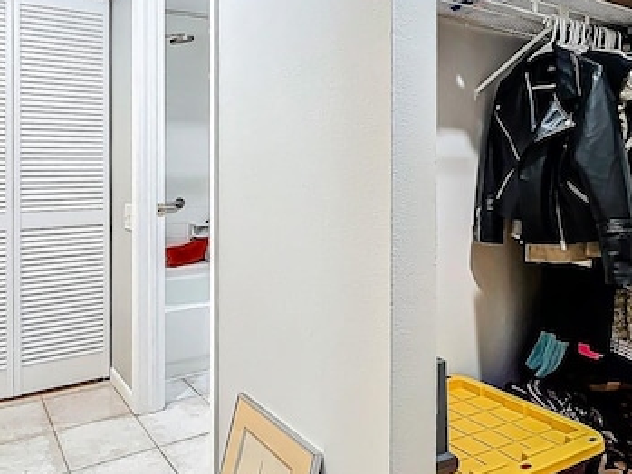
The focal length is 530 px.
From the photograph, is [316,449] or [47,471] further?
[47,471]

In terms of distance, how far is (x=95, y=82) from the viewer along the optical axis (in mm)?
2544

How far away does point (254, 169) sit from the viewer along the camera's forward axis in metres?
1.45

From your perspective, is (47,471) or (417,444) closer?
(417,444)

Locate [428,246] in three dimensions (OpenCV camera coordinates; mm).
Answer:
(213, 14, 1093)

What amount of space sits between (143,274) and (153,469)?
31.4 inches

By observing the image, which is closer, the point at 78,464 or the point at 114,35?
the point at 78,464

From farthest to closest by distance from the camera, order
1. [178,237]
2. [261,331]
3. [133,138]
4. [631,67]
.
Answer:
[178,237]
[133,138]
[631,67]
[261,331]

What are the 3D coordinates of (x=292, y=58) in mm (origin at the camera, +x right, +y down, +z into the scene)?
(-63, -442, 1264)

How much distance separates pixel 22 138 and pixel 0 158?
138 mm

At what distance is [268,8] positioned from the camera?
1.33 metres

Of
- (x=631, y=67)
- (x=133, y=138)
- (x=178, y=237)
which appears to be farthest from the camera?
(x=178, y=237)

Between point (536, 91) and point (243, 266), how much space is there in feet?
4.12

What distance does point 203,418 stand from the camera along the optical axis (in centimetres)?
244

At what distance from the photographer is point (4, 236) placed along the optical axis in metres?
2.38

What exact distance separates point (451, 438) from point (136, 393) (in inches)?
55.3

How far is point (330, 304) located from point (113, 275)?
186 cm

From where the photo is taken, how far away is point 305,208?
4.14 feet

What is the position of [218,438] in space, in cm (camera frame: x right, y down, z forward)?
(-33, 64, 174)

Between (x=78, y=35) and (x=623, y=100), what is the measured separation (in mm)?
2375

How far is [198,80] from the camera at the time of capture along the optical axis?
372cm

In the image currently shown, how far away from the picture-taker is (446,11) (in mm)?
1910

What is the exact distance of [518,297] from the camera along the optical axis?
8.02 ft
